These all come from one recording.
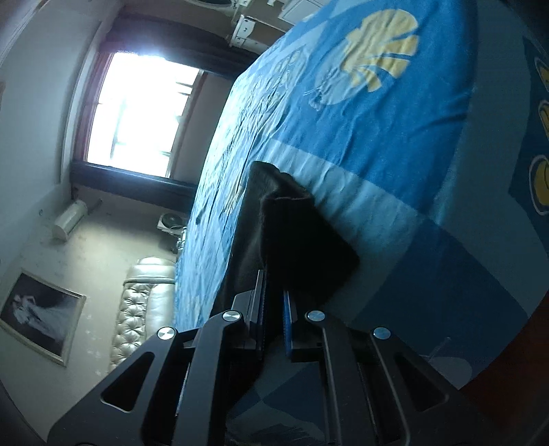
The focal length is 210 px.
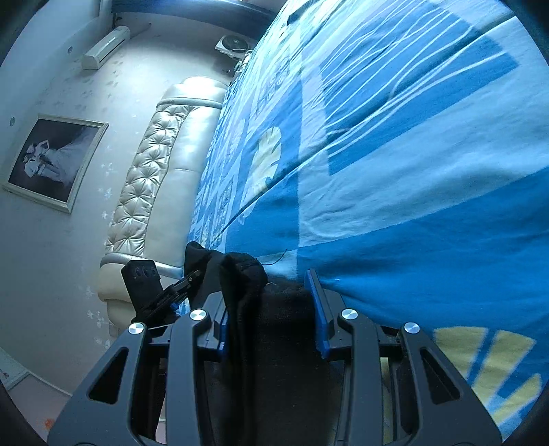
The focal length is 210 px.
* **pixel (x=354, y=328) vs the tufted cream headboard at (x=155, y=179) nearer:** Pixel (x=354, y=328).
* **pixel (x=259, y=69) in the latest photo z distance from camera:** 560 millimetres.
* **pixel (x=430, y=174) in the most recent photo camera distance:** 71 millimetres.
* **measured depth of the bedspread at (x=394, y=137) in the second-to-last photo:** 111 millimetres.
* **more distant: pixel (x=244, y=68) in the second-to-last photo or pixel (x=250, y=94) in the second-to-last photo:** Pixel (x=244, y=68) in the second-to-last photo.
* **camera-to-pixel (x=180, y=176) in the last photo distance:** 1247 millimetres.
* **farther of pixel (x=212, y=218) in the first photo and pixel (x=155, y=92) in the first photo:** Pixel (x=155, y=92) in the first photo.
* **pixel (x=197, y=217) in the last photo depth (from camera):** 1031 millimetres.
